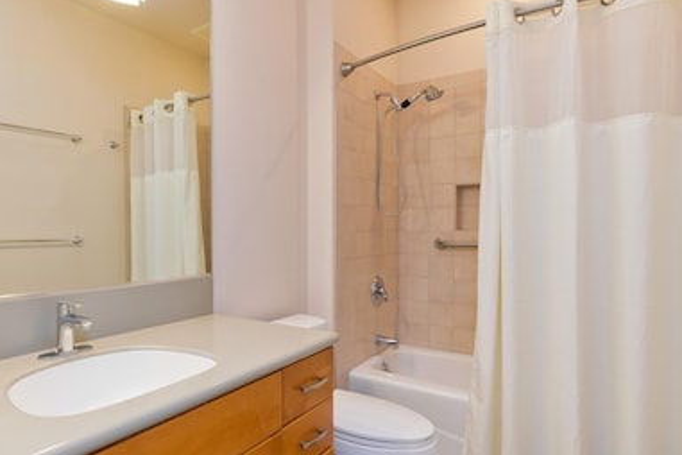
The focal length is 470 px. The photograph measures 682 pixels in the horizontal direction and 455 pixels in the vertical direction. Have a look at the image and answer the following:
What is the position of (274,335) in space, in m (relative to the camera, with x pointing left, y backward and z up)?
(0.21, -1.38, -0.33)

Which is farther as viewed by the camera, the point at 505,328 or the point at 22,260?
the point at 505,328

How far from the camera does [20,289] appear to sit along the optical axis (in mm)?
1066

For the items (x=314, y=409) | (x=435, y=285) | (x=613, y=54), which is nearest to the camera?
(x=314, y=409)

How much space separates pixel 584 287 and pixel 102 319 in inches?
66.1

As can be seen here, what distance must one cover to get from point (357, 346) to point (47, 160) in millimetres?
1729

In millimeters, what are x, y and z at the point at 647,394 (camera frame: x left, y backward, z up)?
(-1013, -1807, -575)

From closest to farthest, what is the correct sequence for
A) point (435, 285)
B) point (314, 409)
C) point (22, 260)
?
point (22, 260) → point (314, 409) → point (435, 285)

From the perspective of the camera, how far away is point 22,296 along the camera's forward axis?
1061mm

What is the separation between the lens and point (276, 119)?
2.04m

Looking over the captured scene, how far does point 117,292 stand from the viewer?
4.28 ft

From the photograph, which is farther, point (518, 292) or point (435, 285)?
point (435, 285)

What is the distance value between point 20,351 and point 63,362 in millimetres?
128

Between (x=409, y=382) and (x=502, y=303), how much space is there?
616 mm

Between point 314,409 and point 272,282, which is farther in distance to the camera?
point 272,282

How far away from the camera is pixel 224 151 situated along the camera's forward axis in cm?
173

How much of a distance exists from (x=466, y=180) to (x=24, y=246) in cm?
230

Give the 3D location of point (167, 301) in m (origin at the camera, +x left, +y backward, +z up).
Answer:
(0.58, -1.47, -0.25)

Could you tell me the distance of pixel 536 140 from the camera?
2.00 meters

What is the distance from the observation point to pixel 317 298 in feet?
7.23

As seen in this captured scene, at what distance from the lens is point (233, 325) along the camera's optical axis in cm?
150

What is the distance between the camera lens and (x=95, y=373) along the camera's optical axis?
1103 mm

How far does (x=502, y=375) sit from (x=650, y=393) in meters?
0.45
